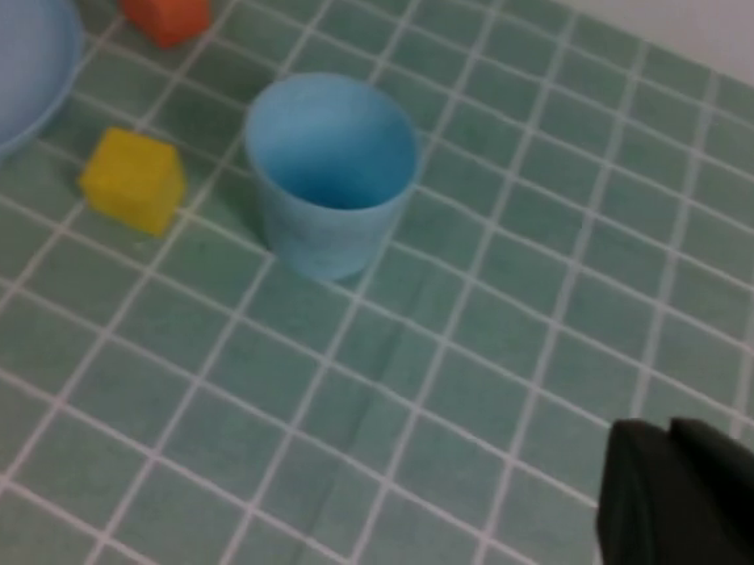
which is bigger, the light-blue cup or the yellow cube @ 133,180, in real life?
light-blue cup
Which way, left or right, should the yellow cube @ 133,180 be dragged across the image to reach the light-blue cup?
right
